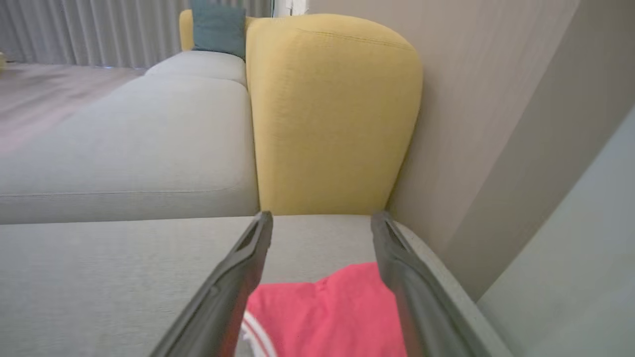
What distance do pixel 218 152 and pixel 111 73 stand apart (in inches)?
118.29

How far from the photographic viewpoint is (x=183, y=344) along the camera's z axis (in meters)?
0.055

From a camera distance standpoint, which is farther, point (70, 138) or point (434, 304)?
point (70, 138)

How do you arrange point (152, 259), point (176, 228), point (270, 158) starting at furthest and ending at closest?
point (270, 158) > point (176, 228) > point (152, 259)

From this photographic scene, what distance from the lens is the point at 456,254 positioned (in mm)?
457

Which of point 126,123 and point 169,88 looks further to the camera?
point 169,88

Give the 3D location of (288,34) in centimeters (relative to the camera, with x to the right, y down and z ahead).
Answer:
(-5.0, -27.9, 41.1)

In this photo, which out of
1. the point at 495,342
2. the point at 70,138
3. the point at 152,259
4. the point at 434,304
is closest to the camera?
the point at 434,304

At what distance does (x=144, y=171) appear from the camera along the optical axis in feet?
1.692

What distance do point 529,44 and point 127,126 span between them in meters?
0.856

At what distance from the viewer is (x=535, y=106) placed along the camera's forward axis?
314mm

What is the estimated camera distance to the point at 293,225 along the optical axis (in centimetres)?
42.5

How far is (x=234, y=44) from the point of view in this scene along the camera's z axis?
2208 mm

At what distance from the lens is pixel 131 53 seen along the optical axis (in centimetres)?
280.6

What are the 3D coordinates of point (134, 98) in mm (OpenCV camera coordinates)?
(-643, -351, 839)

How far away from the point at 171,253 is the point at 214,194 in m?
0.231

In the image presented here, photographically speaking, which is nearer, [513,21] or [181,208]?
[513,21]

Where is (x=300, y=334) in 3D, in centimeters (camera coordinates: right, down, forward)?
(-1.5, 11.6, 20.7)

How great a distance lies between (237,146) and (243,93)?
666mm

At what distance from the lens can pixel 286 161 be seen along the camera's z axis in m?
0.473

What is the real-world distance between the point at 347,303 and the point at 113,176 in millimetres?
537

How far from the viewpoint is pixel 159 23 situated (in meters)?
2.716

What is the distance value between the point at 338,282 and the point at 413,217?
33.5 centimetres
